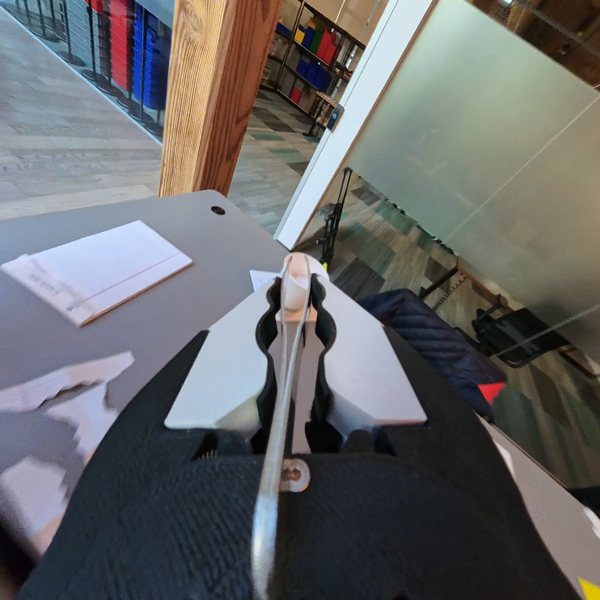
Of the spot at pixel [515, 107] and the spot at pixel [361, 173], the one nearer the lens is the spot at pixel [515, 107].
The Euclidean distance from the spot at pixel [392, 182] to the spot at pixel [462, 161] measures 0.41 m.
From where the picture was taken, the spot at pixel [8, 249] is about 0.34 m away.
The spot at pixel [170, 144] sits 0.80 m from the camera.
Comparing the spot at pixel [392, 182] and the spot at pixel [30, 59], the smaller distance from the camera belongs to the spot at pixel [392, 182].
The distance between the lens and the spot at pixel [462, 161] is 1.54 m.
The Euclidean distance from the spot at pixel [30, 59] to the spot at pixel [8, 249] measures 3.92 m.
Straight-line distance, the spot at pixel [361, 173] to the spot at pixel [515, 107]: 0.86 m.
